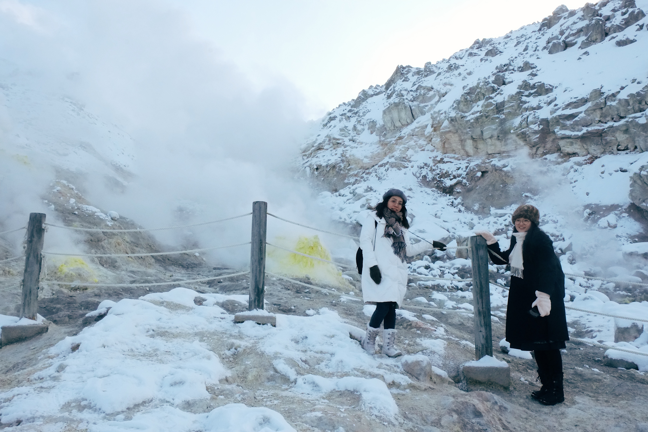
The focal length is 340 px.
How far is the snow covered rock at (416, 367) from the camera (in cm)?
269.5
